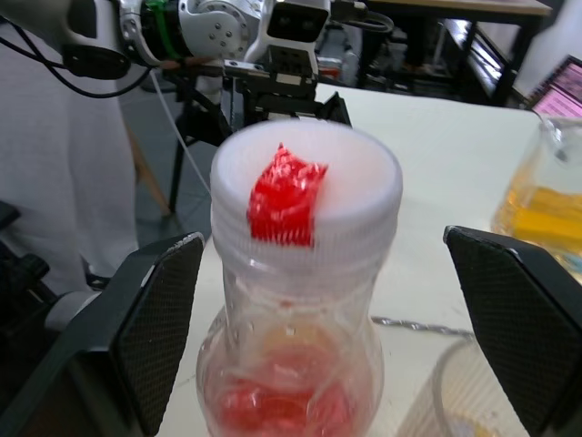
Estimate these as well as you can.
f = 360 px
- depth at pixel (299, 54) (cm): 25.6
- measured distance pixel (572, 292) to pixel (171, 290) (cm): 7.8
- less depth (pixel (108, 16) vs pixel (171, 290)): pixel (171, 290)
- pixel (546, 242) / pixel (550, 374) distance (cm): 30.6
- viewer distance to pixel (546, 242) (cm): 31.0
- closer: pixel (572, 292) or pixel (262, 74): pixel (572, 292)
